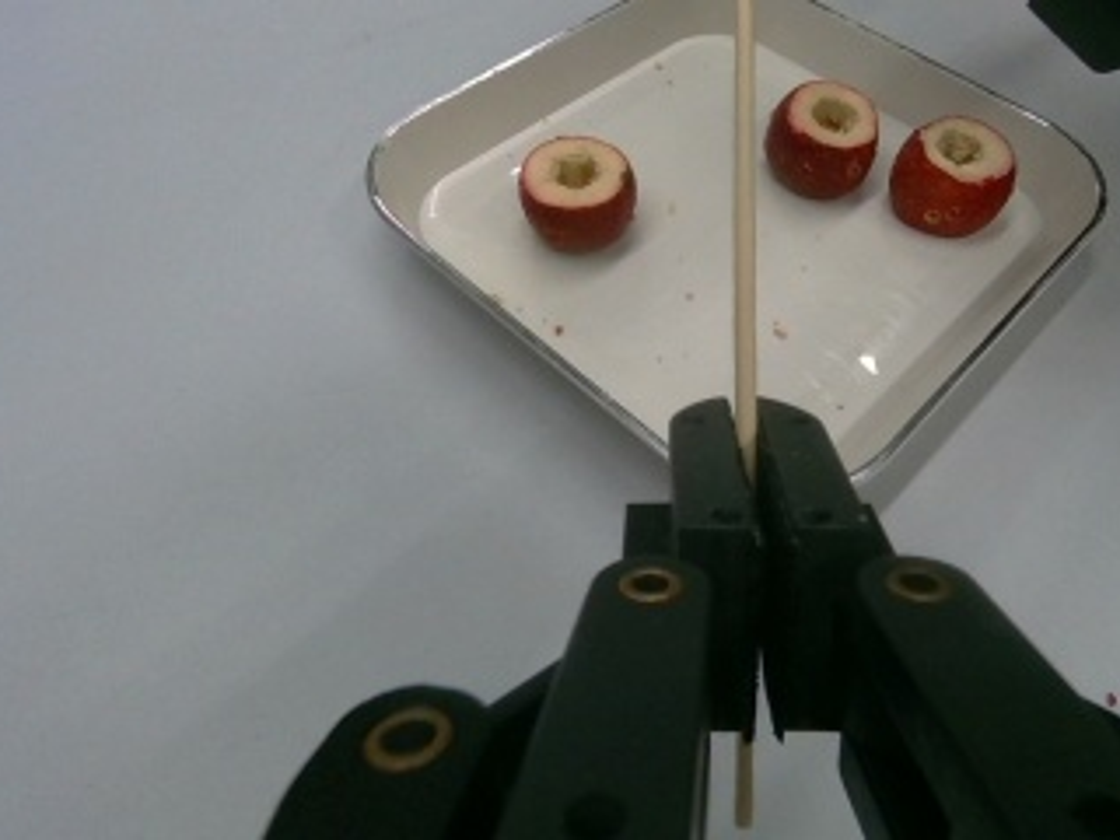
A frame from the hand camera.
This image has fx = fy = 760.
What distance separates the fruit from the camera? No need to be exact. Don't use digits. One hundred eighty-four millimetres
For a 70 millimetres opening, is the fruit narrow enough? Yep
